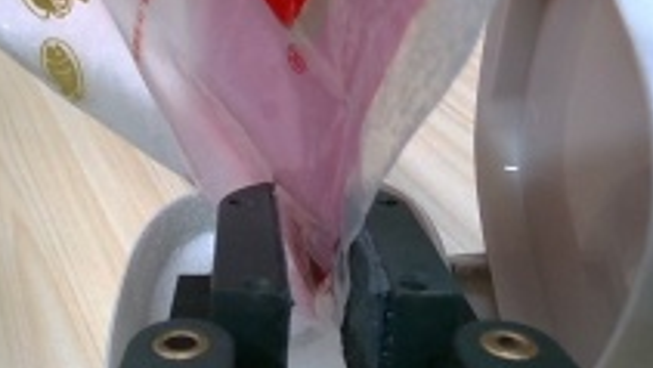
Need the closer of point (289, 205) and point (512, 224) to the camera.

point (289, 205)

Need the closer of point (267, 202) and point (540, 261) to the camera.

point (267, 202)

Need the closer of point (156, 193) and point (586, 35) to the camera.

point (586, 35)

